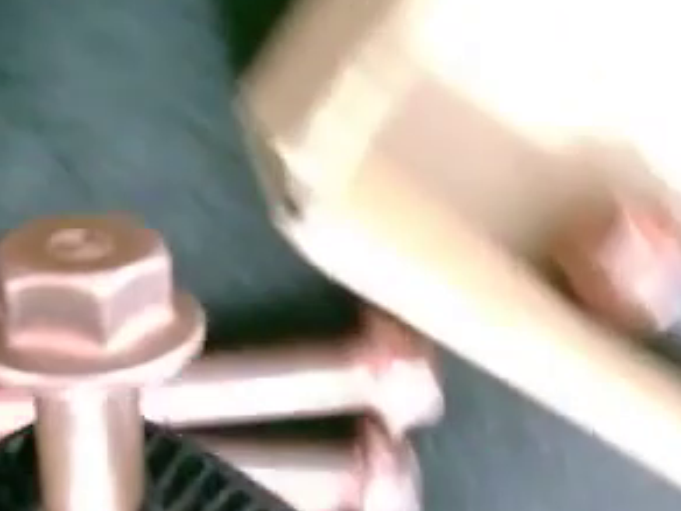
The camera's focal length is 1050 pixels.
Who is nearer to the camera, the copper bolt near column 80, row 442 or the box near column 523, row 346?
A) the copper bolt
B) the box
A)
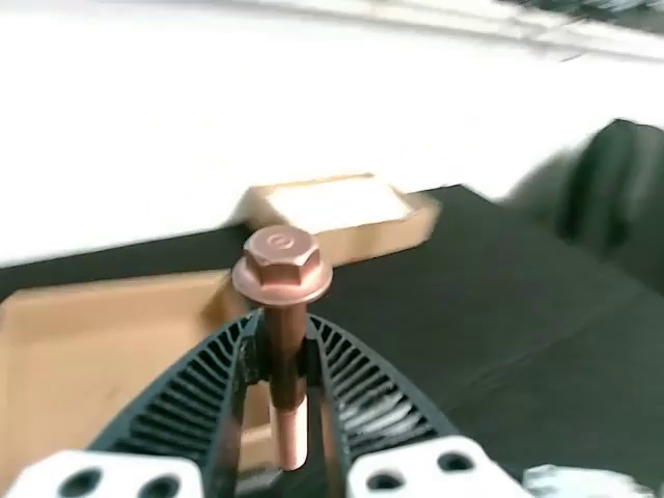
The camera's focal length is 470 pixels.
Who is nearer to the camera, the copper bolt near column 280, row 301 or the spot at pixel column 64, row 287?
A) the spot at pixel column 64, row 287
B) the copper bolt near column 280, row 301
B)
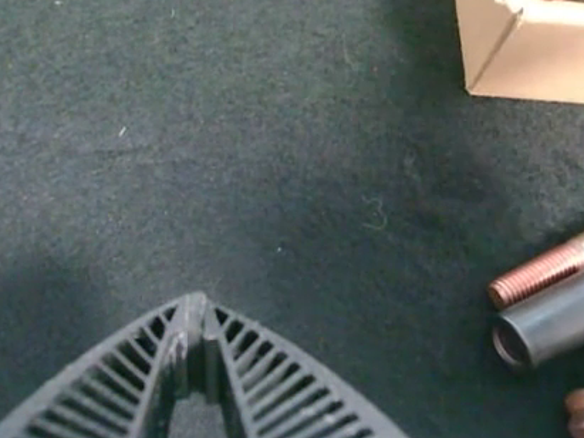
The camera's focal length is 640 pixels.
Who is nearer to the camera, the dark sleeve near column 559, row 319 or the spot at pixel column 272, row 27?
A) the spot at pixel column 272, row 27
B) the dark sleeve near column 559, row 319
B)
